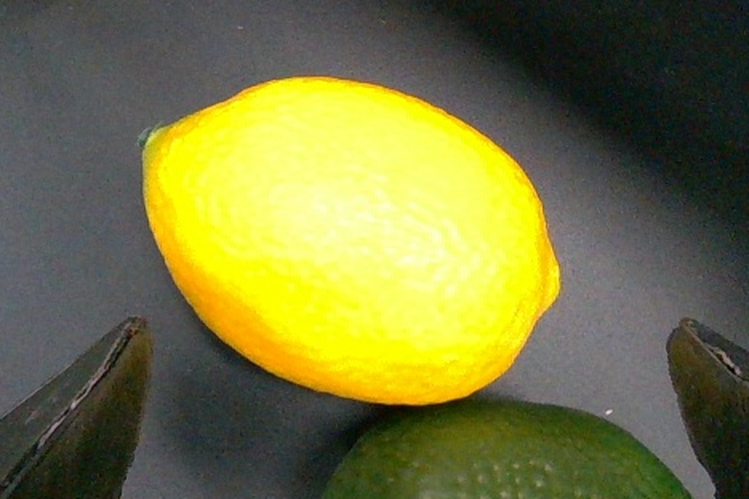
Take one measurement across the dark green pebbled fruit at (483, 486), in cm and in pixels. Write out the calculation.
Physical span: about 7.4 cm
Opposite edges: (327, 486), (682, 486)
Apparent span = 682 - 327 = 355 px
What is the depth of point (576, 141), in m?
0.181
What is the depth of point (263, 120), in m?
0.121
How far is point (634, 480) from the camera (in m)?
0.126
